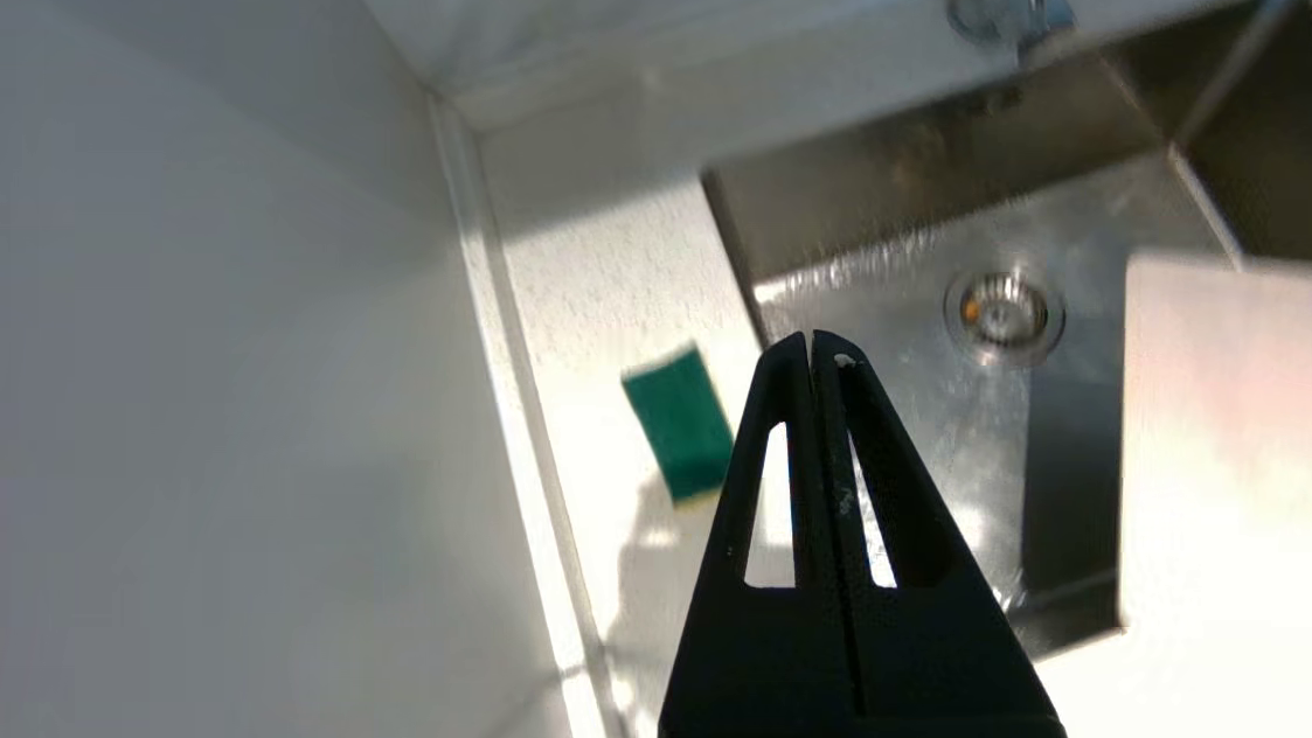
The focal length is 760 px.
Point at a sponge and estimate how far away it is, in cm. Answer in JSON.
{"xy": [681, 422], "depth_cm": 48.5}
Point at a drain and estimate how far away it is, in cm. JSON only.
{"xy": [1002, 312], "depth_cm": 74.2}
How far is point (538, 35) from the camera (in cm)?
53.9
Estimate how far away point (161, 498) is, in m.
0.204
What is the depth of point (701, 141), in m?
0.562
